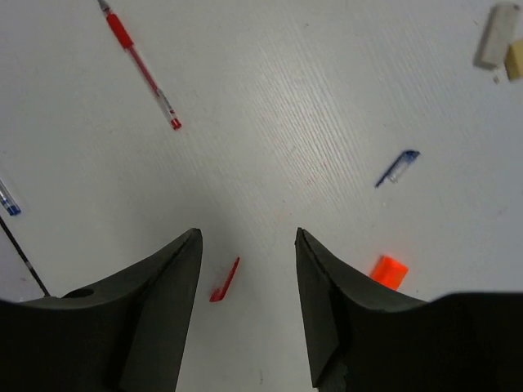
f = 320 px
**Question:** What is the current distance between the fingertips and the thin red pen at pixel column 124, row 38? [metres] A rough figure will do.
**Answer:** 0.24 m

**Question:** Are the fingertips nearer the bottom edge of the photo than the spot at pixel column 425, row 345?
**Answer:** no

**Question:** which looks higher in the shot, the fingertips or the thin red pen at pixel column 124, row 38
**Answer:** the thin red pen at pixel column 124, row 38

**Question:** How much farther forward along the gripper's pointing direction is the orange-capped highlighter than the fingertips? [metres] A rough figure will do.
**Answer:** 0.06 m

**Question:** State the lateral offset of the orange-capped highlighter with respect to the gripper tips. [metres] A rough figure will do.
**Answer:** right 0.13 m

